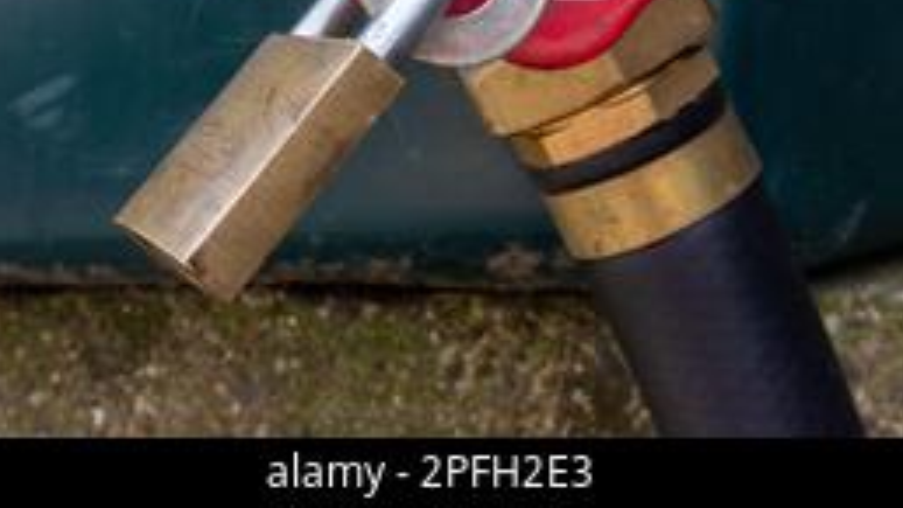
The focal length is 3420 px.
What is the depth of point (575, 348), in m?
0.593
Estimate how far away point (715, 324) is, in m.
0.491
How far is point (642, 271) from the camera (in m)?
0.493
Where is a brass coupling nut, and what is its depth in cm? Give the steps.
Location: (624, 117)
Endpoints: (495, 131), (736, 117)
Size in the image = √((736 - 495)² + (131 - 117)²) = 241 px
True size ≈ 3.5 cm
Depth = focal length · true size / size in the image = 3420 · 3.5 / 241 = 49.7 cm
